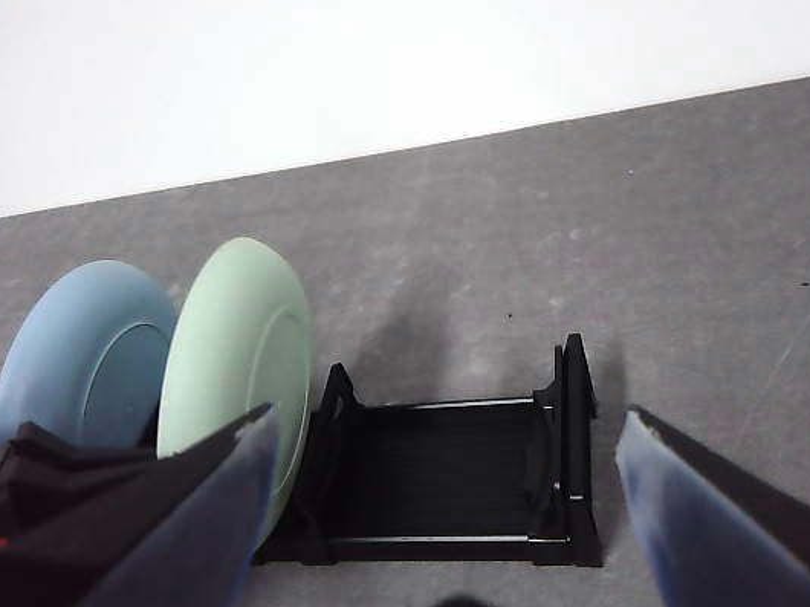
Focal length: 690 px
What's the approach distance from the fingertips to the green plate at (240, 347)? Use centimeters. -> 19.3 centimeters.
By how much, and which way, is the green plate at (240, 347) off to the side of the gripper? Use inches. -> 4.1 inches left.
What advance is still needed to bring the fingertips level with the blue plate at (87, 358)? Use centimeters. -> 25.9 centimeters.
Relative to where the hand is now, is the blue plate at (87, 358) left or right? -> Left.
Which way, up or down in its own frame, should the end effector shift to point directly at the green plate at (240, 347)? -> Down.
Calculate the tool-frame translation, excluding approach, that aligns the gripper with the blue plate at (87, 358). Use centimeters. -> 21.8 centimeters left, 11.8 centimeters down.
